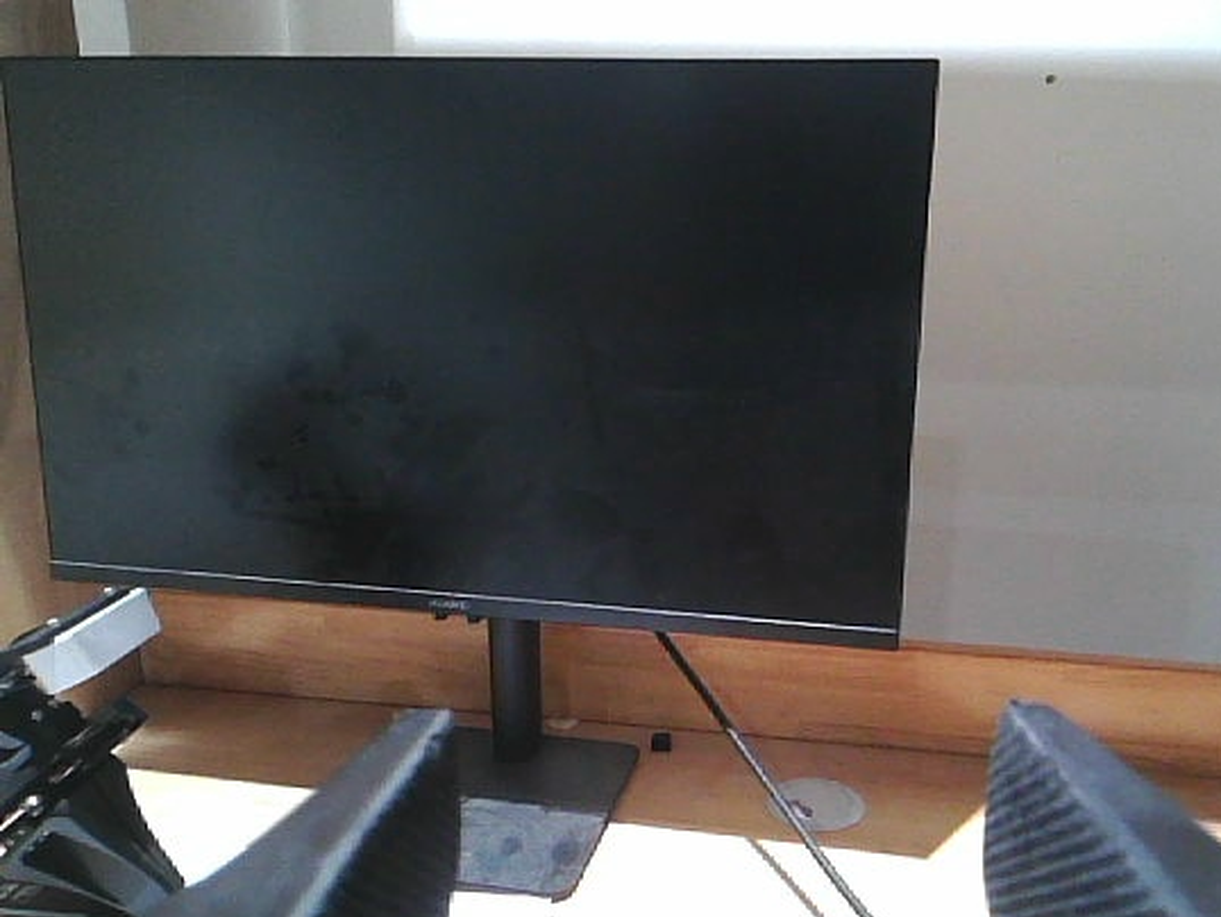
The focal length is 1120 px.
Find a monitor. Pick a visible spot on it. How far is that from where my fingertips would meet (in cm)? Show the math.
Where the fingertips would meet: at (733, 781), depth ≈ 12.0 cm
Monitor: at (477, 339), depth ≈ 65.3 cm
Forward = object depth - fingertip depth = 65.3 - 12.0 = 53.3 cm
Right of the fingertips ≈ -14.9 cm
Down from the fingertips ≈ -12.5 cm
Distance = √(forward² + right² + down²) = √(53.3² + (-14.9)² + (-12.5)²) = 56.7 cm
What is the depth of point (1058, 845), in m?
0.099
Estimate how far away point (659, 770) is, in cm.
82.9
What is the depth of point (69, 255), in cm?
67.6
